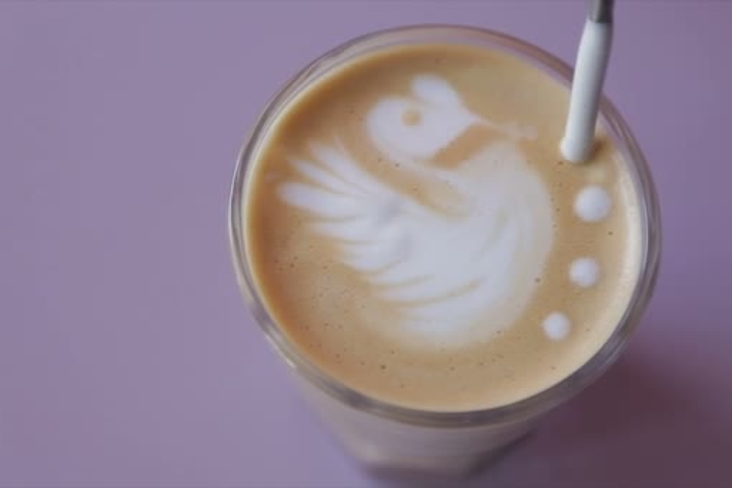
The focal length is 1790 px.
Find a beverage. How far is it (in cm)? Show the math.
Position in the image: (438, 241)
Edge pixels: (348, 49), (528, 425)
Size in the image = √((528 - 348)² + (425 - 49)²) = 417 px
Actual size ≈ 8.5 cm
Depth = focal length · actual size / size in the image = 1790 · 8.5 / 417 = 36.5 cm
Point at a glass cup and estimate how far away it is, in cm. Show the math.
Position in the image: (410, 424)
Edge pixels: (423, 471), (457, 26)
Size in the image = √((457 - 423)² + (471 - 26)²) = 446 px
Actual size ≈ 9.0 cm
Depth = focal length · actual size / size in the image = 1790 · 9.0 / 446 = 36.1 cm
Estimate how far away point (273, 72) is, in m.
0.432
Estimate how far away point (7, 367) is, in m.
0.404
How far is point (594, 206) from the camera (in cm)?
36.8
